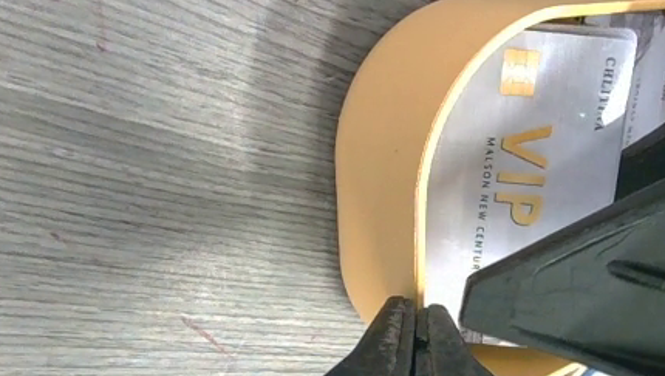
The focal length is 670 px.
The estimated depth of pixel (350,310) from the camera is 0.191 m.
The estimated depth of pixel (353,331) from the camera is 0.194 m.
The estimated depth of pixel (135,302) from the camera is 0.158 m.
The estimated depth of pixel (237,319) from the camera is 0.173 m.
The estimated depth of pixel (382,291) from the camera is 0.154 m.
